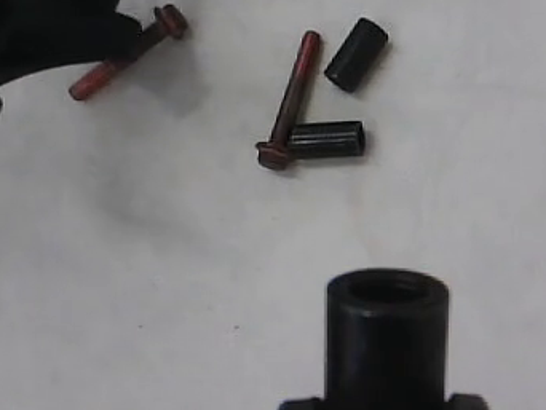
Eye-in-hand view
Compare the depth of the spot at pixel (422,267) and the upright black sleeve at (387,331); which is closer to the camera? The upright black sleeve at (387,331).
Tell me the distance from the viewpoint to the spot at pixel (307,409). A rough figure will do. Approximately 4 inches.
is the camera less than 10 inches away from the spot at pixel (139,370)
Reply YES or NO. NO.
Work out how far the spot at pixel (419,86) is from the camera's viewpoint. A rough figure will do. Approximately 15 inches.
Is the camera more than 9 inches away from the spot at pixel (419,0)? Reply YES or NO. YES.
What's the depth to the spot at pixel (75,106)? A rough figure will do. Approximately 18 inches.
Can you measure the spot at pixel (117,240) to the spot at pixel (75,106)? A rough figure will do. Approximately 3 inches.
